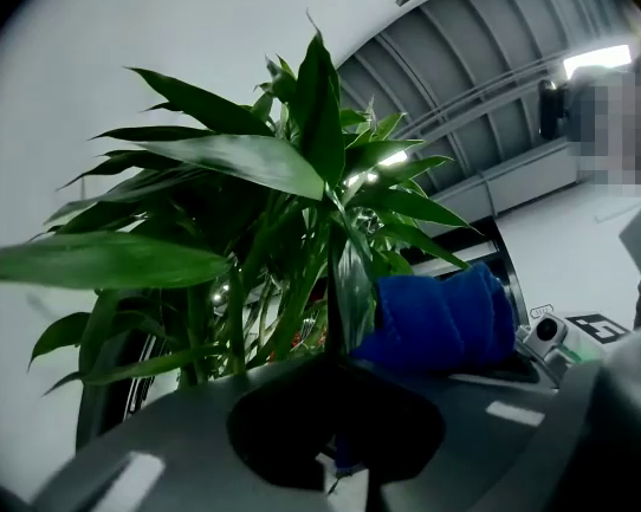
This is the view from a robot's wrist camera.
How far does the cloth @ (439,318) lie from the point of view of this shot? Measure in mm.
64 millimeters
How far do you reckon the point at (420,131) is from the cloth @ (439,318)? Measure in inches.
89.4 inches
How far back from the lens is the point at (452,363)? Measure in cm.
5.8 centimeters
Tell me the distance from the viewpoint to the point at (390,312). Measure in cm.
7.9 centimeters
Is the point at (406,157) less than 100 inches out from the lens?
Yes
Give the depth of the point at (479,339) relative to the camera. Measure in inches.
2.2 inches
